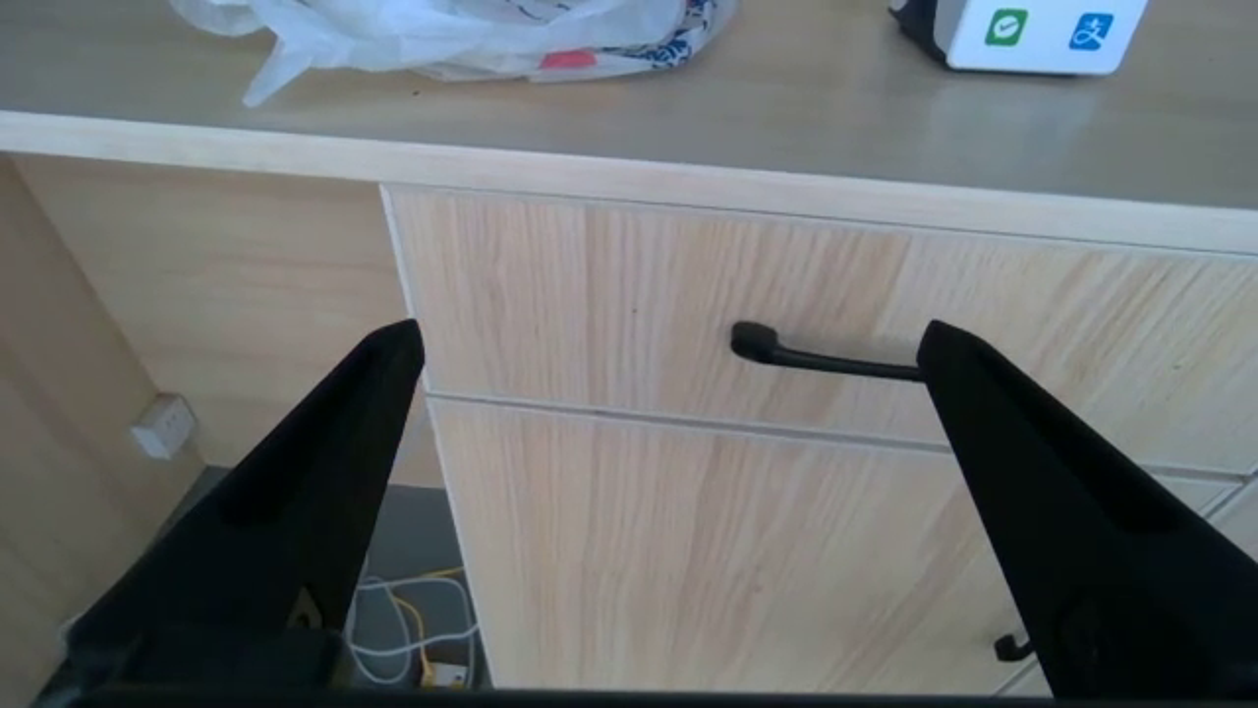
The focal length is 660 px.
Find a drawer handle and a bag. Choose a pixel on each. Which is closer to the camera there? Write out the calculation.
Drawer handle: pixel (753, 337), depth ≈ 30.7 cm
Bag: pixel (460, 40), depth ≈ 27.0 cm
Depths: 27.0 < 30.7
Answer: bag
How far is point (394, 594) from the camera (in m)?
1.105
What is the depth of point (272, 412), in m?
1.147
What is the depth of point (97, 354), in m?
1.010
